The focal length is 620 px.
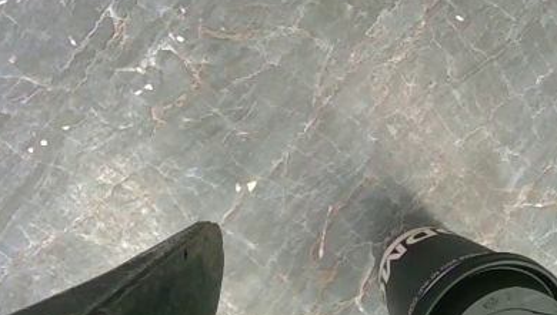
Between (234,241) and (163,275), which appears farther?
(234,241)

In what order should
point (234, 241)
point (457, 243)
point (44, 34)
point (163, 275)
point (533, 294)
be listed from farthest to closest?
point (234, 241)
point (44, 34)
point (457, 243)
point (533, 294)
point (163, 275)

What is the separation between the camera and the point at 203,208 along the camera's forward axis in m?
0.373

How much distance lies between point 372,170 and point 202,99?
0.109m

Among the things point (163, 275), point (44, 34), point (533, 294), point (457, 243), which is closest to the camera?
point (163, 275)

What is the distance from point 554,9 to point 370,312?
0.232 metres

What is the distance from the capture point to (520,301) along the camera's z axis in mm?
271

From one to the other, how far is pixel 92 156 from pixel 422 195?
0.633 feet

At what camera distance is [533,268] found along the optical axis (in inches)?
11.13

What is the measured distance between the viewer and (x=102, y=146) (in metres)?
0.362

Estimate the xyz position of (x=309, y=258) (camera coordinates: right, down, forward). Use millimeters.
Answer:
(20, 62, 385)

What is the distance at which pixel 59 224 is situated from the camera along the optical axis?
36.6 centimetres

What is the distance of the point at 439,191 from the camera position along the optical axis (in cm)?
38.7

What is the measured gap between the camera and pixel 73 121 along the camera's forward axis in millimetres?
358

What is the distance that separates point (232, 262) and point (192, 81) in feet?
0.356

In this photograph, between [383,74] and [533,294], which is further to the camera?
[383,74]

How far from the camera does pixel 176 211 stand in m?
0.372

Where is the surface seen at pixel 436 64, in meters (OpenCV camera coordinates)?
(0.098, -0.058, 0.373)

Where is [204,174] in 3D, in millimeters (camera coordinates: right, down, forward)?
(-40, 10, 370)

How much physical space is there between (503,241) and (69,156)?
0.885 feet

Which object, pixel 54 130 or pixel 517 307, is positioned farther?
pixel 54 130

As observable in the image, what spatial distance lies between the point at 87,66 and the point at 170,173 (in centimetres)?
7.1

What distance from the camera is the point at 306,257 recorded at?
0.385 m
